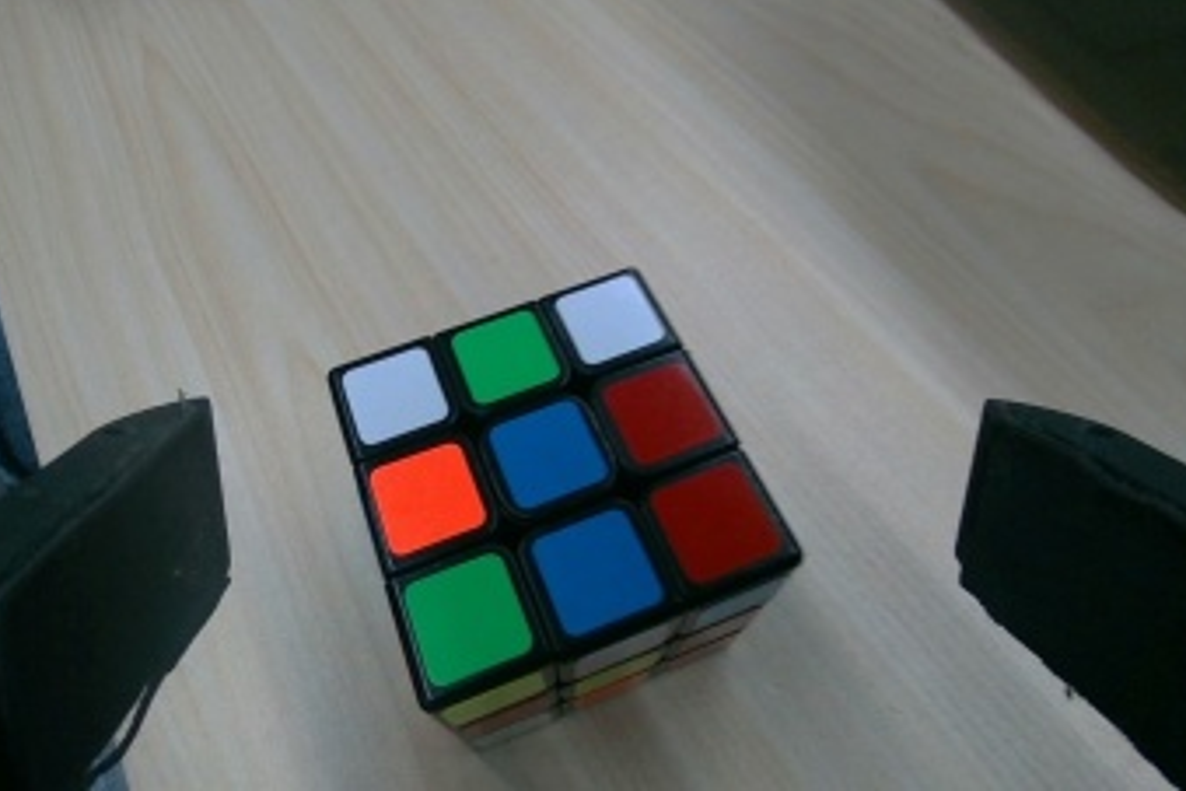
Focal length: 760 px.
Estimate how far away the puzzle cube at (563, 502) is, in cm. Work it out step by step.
True span ≈ 5.6 cm
Edge pixels: (382, 566), (735, 442)
Apparent span = √((735 − 382)² + (566 − 442)²) = 374 px
Distance from the camera = focal length × true span / apparent span = 760 × 5.6 / 374 = 11.4 cm
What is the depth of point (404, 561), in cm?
10.9
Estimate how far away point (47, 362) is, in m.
0.20
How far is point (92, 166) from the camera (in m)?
0.23
